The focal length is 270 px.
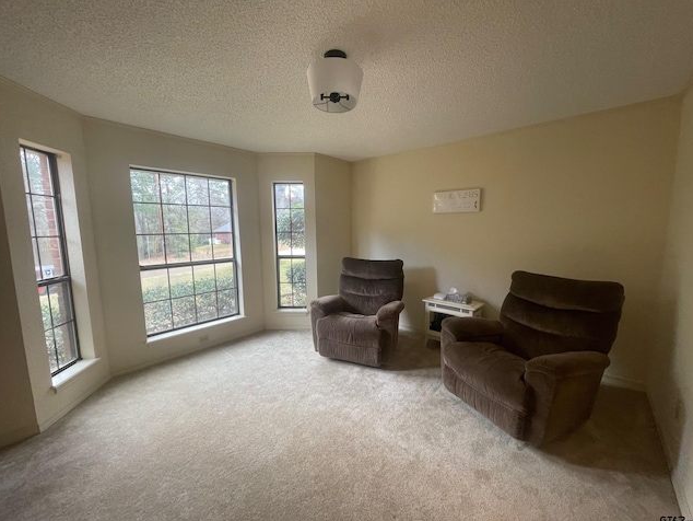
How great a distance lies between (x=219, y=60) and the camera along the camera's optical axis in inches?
61.8

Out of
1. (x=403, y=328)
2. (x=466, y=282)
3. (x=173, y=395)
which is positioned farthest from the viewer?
(x=403, y=328)

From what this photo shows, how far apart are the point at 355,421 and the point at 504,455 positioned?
3.12 ft

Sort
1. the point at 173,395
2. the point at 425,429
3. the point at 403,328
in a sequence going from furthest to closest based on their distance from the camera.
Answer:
the point at 403,328 > the point at 173,395 > the point at 425,429

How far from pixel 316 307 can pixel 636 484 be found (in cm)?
251

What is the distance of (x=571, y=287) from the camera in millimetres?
2117

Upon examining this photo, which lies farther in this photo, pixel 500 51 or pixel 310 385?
pixel 310 385

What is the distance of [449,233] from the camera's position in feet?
10.7

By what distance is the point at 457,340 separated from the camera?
2.24 m

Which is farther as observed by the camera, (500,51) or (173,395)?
(173,395)

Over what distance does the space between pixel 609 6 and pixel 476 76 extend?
63cm

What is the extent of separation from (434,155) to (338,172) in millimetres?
1305

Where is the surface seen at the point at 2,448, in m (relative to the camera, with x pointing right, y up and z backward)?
(-2.21, -1.20, -1.76)

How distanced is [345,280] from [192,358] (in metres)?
1.89

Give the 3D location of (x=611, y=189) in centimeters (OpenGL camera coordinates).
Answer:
(222, 59, -230)

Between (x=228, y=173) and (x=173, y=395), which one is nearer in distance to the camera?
(x=173, y=395)

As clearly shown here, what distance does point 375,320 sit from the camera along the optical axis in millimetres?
2781

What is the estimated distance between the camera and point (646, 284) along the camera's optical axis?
2.23 meters

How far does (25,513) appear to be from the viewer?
1.37 metres

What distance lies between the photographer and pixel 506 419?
174cm

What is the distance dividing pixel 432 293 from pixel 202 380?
8.78 ft

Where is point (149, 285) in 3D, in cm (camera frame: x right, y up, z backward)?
(-207, -26, -288)

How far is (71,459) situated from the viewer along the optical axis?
169 cm
